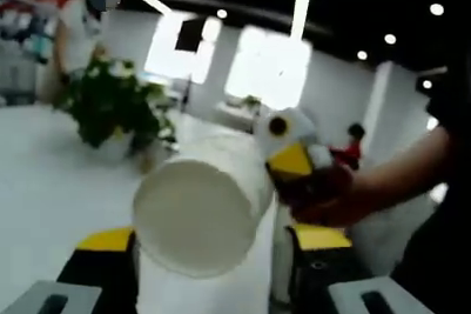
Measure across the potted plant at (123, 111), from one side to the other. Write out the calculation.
Physical span ~ 27.0 cm
Edge pixels: (90, 145), (152, 83)
Span in the image = sqrt((152 - 90)**2 + (145 - 83)**2) = 88 px
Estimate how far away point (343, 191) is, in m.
0.246
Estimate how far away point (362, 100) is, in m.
4.503
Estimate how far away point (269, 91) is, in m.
4.916
